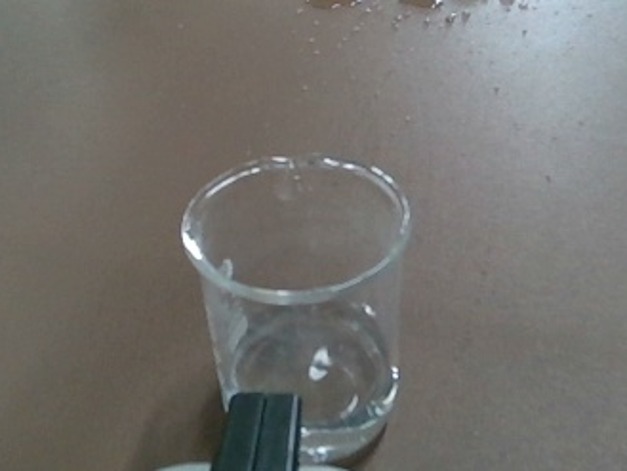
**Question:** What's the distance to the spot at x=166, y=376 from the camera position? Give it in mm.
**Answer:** 201 mm

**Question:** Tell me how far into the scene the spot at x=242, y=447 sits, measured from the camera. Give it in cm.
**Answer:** 14.0 cm

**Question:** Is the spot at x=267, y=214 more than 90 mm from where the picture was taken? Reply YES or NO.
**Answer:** YES

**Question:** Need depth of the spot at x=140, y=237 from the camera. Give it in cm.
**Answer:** 24.4 cm

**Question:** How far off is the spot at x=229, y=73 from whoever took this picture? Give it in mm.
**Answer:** 327 mm

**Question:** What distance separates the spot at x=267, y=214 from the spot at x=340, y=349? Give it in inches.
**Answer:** 1.7 in

